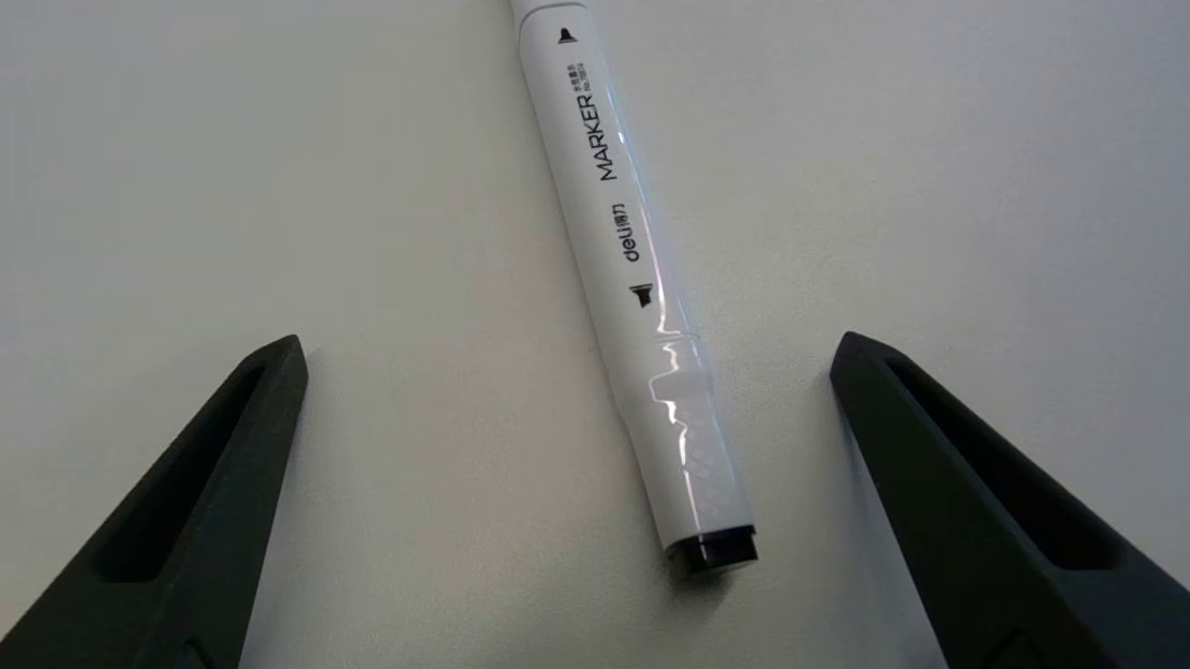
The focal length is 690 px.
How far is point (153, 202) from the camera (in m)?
0.148
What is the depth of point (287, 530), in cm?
11.9
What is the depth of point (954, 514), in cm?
8.5
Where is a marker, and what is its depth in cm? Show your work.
Location: (650, 344)
Edge pixels: (586, 294), (664, 270)
Apparent size = √((664 - 586)² + (294 - 270)²) = 82 px
True size ≈ 1.4 cm
Depth = focal length · true size / apparent size = 690 · 1.4 / 82 = 11.8 cm
